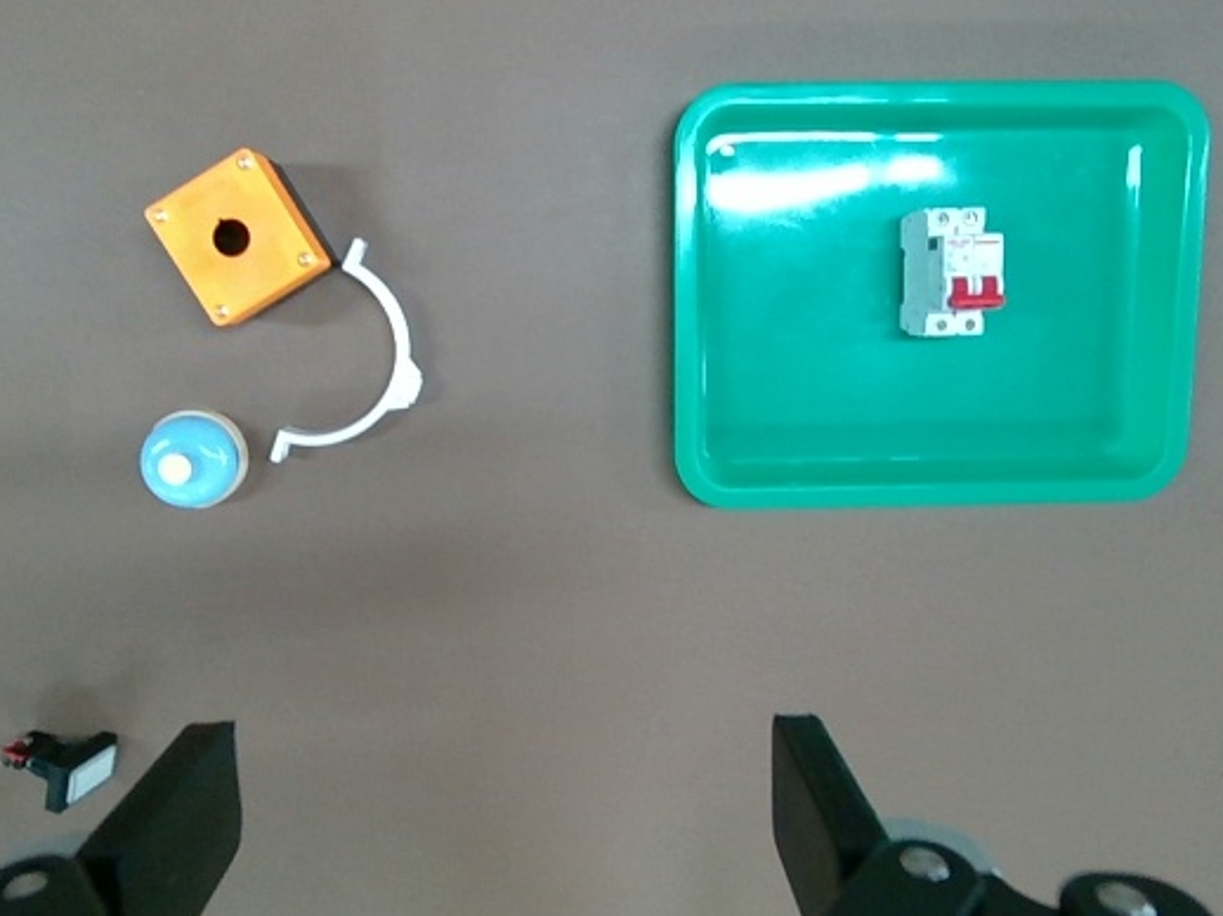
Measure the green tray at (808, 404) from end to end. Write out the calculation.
Physical size ≈ 33.0 cm
Edge pixels: (676, 295), (1198, 295)
Size in pixels = 1198 - 676 = 522 px
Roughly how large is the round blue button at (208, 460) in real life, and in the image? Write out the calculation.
Physical size ≈ 6.3 cm
Edge pixels: (140, 460), (246, 460)
Size in pixels = 246 - 140 = 106 px
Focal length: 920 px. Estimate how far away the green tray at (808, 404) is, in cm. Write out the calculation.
Depth = focal length * physical size / size in pixels = 920 * 33.0 / 522 = 58.2 cm
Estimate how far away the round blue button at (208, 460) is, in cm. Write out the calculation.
Depth = focal length * physical size / size in pixels = 920 * 6.3 / 106 = 54.7 cm
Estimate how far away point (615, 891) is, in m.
0.650
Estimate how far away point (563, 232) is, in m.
0.588
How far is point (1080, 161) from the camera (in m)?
0.587
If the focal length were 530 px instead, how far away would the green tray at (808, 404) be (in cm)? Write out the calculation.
Depth = focal length * physical size / size in pixels = 530 * 33.0 / 522 = 33.5 cm
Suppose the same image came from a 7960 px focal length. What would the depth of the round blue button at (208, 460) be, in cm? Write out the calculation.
Depth = focal length * physical size / size in pixels = 7960 * 6.3 / 106 = 473.1 cm
